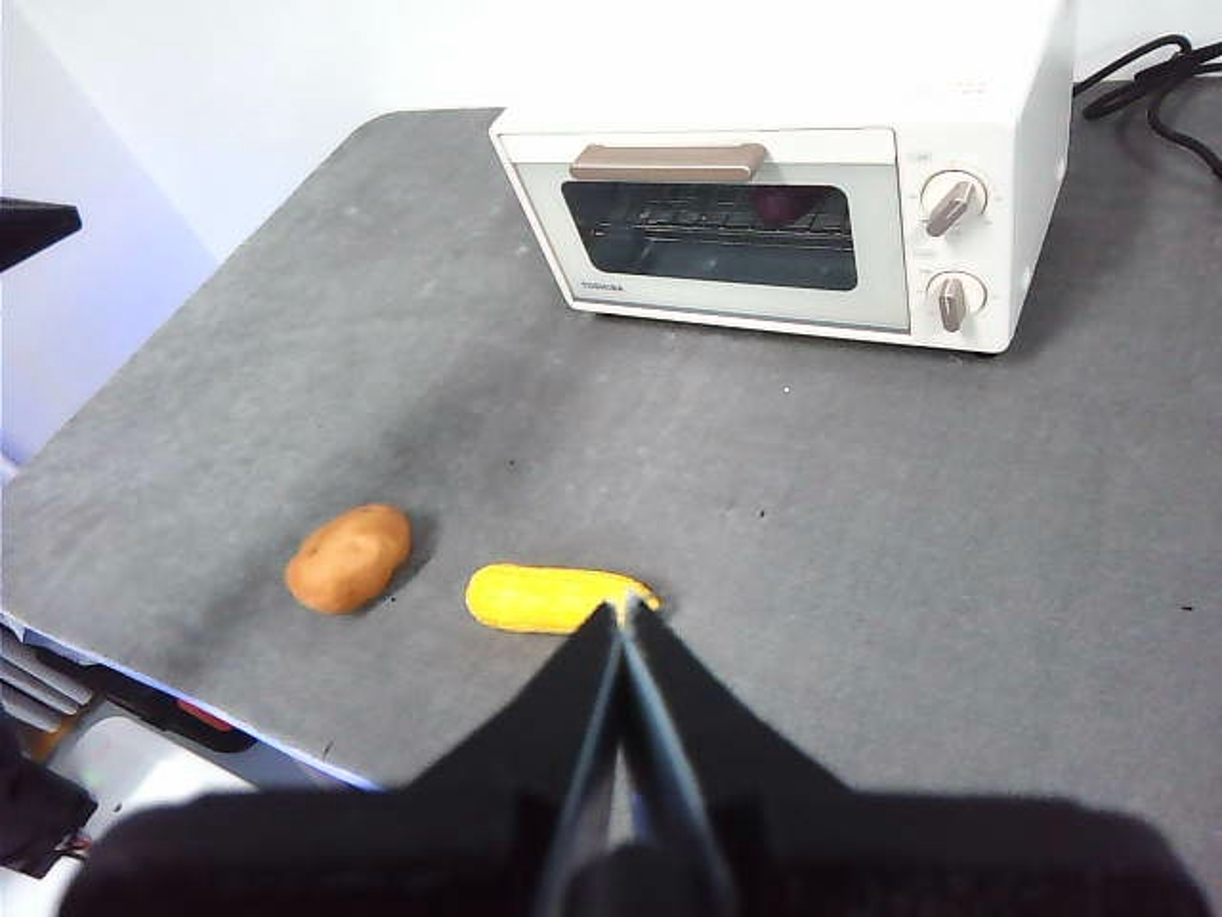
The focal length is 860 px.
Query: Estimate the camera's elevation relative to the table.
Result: 0.483 m
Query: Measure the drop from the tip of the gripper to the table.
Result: 0.369 m
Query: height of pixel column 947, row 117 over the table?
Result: 0.199 m
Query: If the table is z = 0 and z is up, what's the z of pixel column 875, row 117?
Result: 0.199 m
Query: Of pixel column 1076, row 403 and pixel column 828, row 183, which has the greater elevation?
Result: pixel column 828, row 183
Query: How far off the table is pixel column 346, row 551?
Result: 0.049 m
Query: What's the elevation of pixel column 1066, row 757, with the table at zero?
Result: 0.000 m
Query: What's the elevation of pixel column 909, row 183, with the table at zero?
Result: 0.159 m
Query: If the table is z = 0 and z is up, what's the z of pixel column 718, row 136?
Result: 0.192 m
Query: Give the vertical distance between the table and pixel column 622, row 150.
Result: 0.185 m
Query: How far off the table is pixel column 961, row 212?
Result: 0.148 m
